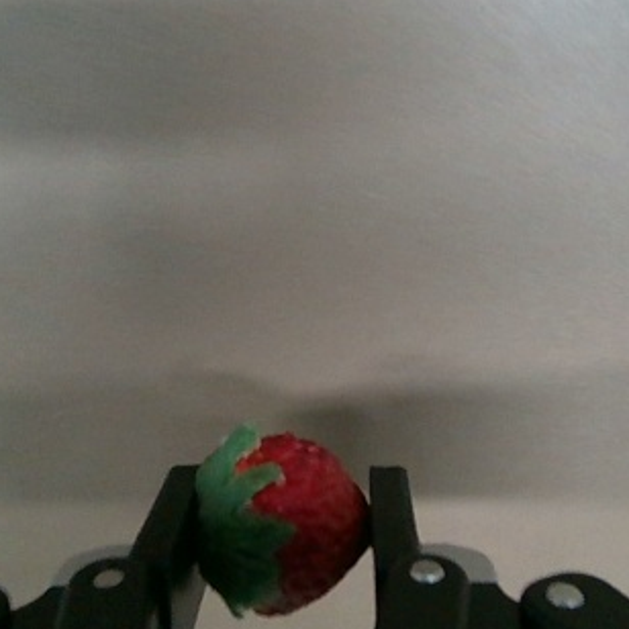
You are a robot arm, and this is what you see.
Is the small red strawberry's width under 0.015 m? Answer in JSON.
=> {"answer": false}
